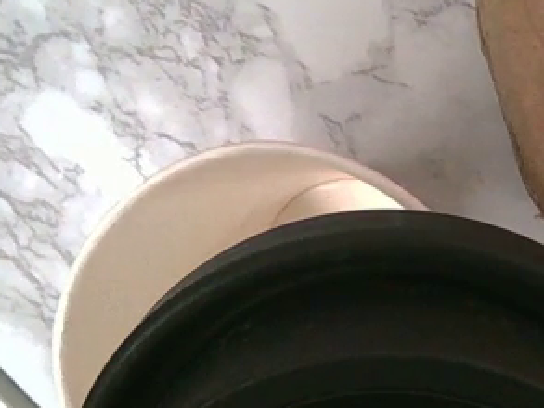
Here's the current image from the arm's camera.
[request] Answer this for the image: the round black lid at (385,403) closer to the camera than the spot at (403,143)?
[reply] yes
[request] I want to know how far the round black lid at (385,403) is from the spot at (97,110). (Unit: centimeters)
[reply] 20.3 centimeters
[request] How far does the spot at (264,379) lie from the point of view of this shot? (Unit: centimeters)
[reply] 7.5 centimeters
